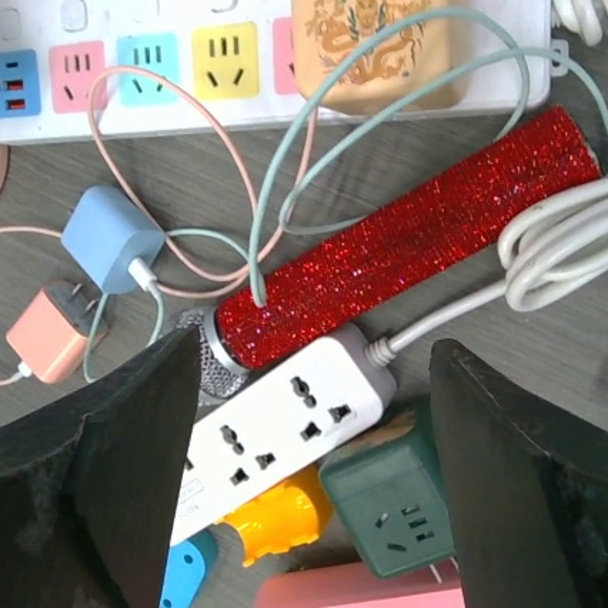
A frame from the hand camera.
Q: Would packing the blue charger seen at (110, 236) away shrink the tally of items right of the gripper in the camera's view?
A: no
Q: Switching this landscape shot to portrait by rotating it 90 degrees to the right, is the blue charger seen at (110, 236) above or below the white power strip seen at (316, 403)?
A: above
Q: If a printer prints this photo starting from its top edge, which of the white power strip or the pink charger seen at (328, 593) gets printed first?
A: the white power strip
